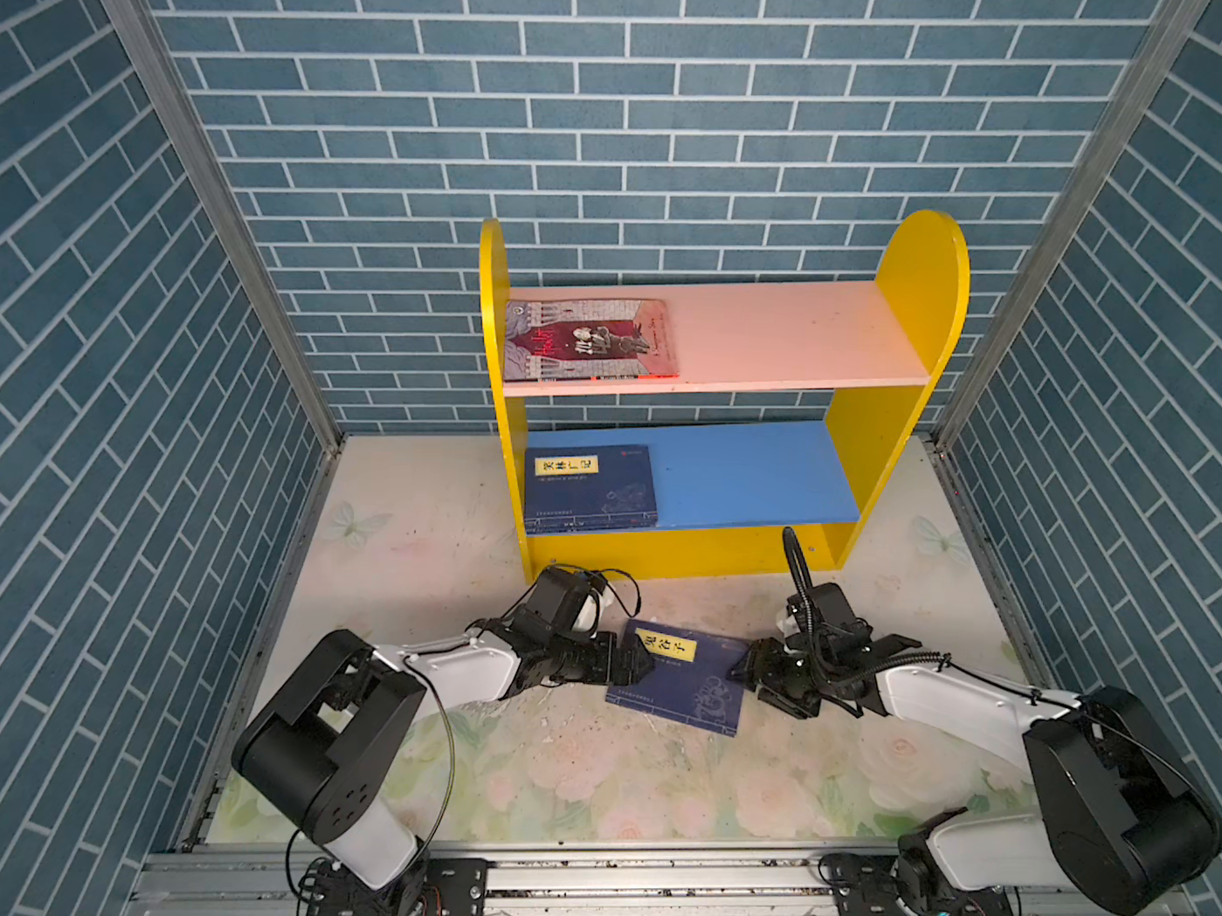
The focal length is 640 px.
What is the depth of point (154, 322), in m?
0.804
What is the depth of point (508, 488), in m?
0.848
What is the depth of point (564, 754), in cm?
86.3
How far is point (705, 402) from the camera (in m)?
1.237
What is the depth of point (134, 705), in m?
0.758
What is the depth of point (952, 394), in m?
1.215
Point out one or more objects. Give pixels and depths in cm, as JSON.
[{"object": "navy book", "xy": [593, 486], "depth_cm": 94.7}, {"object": "pink red cover book", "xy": [593, 338], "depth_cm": 76.7}, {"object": "yellow pink blue bookshelf", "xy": [882, 334], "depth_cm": 79.0}]
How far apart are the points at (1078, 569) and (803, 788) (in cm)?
50.5
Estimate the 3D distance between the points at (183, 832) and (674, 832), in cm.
64.2
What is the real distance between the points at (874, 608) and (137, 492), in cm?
102.3
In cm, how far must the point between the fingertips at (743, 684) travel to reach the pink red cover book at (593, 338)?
51.7
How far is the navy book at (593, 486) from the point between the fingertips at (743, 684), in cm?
35.3
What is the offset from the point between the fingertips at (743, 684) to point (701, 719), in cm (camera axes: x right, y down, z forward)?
-6.1, 4.3, -1.8
